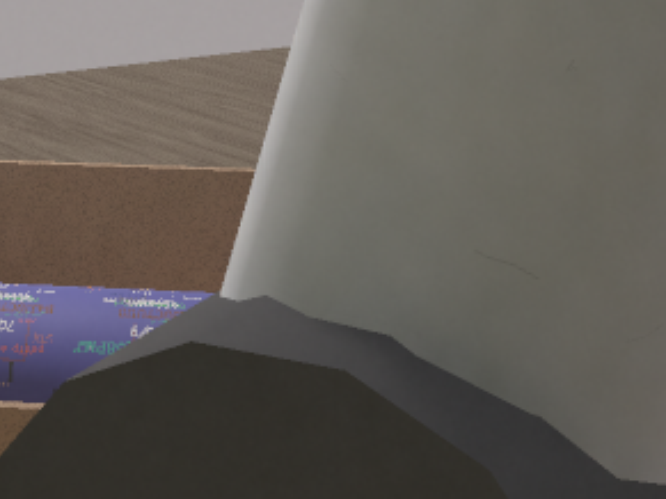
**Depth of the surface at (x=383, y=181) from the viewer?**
It's 23.1 centimetres away.

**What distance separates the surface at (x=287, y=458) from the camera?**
Roughly 22.7 centimetres from the viewpoint.

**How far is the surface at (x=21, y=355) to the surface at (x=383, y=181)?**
Estimated: 39.0 centimetres.

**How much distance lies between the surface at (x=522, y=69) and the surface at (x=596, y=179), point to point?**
Somewhere around 1.6 centimetres.

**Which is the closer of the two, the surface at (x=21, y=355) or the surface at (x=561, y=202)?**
The surface at (x=561, y=202) is nearer.

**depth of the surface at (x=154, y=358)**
23.1 centimetres or so.

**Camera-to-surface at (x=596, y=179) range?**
About 22.3 centimetres.

